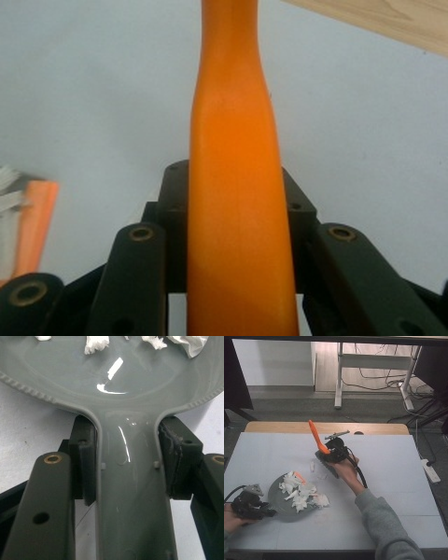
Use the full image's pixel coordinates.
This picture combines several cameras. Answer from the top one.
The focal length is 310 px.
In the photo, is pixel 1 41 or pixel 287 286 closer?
pixel 287 286

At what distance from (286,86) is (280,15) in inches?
2.68

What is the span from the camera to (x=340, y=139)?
0.177 meters

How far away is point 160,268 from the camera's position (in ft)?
0.197

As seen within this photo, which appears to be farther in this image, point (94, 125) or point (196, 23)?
point (196, 23)

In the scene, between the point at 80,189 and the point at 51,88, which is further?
the point at 51,88

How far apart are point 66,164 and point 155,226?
133mm

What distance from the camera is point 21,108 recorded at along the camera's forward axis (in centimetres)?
20.4

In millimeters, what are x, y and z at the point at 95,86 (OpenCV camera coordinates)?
(-91, -58, 209)

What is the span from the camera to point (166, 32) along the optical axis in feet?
0.751

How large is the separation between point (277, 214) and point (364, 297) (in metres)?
0.025

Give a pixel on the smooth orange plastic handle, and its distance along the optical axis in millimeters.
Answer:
(235, 210), 72 millimeters

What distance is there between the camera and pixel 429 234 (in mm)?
150

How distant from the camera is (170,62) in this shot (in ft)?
0.704

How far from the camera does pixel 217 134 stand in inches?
3.16

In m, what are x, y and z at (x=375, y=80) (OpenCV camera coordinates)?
(0.092, -0.054, 0.194)

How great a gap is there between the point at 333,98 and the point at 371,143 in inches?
1.40

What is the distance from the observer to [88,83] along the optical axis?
0.691 feet
